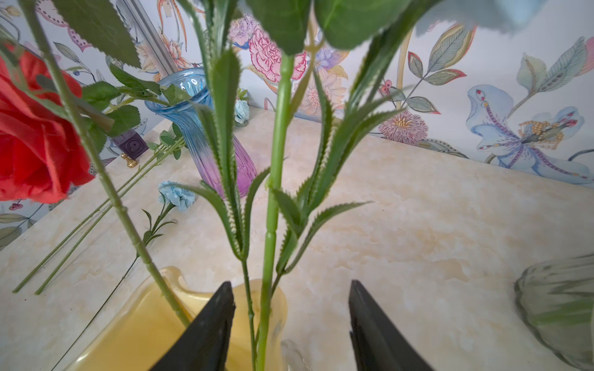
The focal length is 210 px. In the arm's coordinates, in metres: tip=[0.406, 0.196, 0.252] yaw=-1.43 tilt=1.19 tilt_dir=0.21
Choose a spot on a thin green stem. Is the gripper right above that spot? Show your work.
Thin green stem: at (283, 98)
Going straight down, the gripper lands at: (322, 347)
Gap right in the picture: about 0.007 m (measured in the arm's xy plane; from this camera angle, the point appears left of the landing spot)
Gap up in the picture: about 0.048 m
Picture right, in the arm's axes = (cos(yaw), sin(yaw)) = (cos(-1.43), sin(-1.43)) = (0.140, -0.990)
Picture up, in the arm's axes = (-sin(yaw), cos(yaw)) = (0.990, 0.140)
Move = gap right * picture right + gap up * picture up = 0.007 * (0.140, -0.990) + 0.048 * (0.990, 0.140) = (0.049, 0.000) m
New position = tip + move = (0.406, 0.196) + (0.049, 0.000) = (0.455, 0.196) m
Distance to move = sqrt(0.049^2 + 0.000^2) = 0.049 m
Lined up (within 0.02 m)? 0.049 >= 0.02, so no
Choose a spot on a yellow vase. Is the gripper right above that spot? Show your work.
Yellow vase: at (145, 327)
Going straight down, the gripper lands at: (322, 347)
Gap right in the picture: about -0.093 m
Gap up in the picture: about -0.006 m (measured in the arm's xy plane; from this camera angle, the point appears above the landing spot)
Picture right, in the arm's axes = (cos(yaw), sin(yaw)) = (cos(-1.43), sin(-1.43)) = (0.140, -0.990)
Picture up, in the arm's axes = (-sin(yaw), cos(yaw)) = (0.990, 0.140)
Move = gap right * picture right + gap up * picture up = -0.093 * (0.140, -0.990) + (-0.006) * (0.990, 0.140) = (-0.019, 0.091) m
New position = tip + move = (0.406, 0.196) + (-0.019, 0.091) = (0.387, 0.287) m
Distance to move = sqrt((-0.019)^2 + 0.091^2) = 0.093 m
Lined up (within 0.02 m)? 0.093 >= 0.02, so no
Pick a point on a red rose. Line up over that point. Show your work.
Red rose: at (44, 160)
Going straight down, the gripper lands at: (322, 347)
Gap right in the picture: about -0.131 m
Gap up in the picture: about 0.056 m
Picture right, in the arm's axes = (cos(yaw), sin(yaw)) = (cos(-1.43), sin(-1.43)) = (0.140, -0.990)
Picture up, in the arm's axes = (-sin(yaw), cos(yaw)) = (0.990, 0.140)
Move = gap right * picture right + gap up * picture up = -0.131 * (0.140, -0.990) + 0.056 * (0.990, 0.140) = (0.037, 0.138) m
New position = tip + move = (0.406, 0.196) + (0.037, 0.138) = (0.443, 0.334) m
Distance to move = sqrt(0.037^2 + 0.138^2) = 0.143 m
Lined up before the move (within 0.02 m)? 0.143 >= 0.02, so no
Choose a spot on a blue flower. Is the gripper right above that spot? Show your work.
Blue flower: at (178, 196)
Going straight down, the gripper lands at: (322, 347)
Gap right in the picture: about -0.267 m
Gap up in the picture: about 0.225 m
Picture right, in the arm's axes = (cos(yaw), sin(yaw)) = (cos(-1.43), sin(-1.43)) = (0.140, -0.990)
Picture up, in the arm's axes = (-sin(yaw), cos(yaw)) = (0.990, 0.140)
Move = gap right * picture right + gap up * picture up = -0.267 * (0.140, -0.990) + 0.225 * (0.990, 0.140) = (0.185, 0.296) m
New position = tip + move = (0.406, 0.196) + (0.185, 0.296) = (0.591, 0.492) m
Distance to move = sqrt(0.185^2 + 0.296^2) = 0.349 m
Lined up (within 0.02 m)? 0.349 >= 0.02, so no
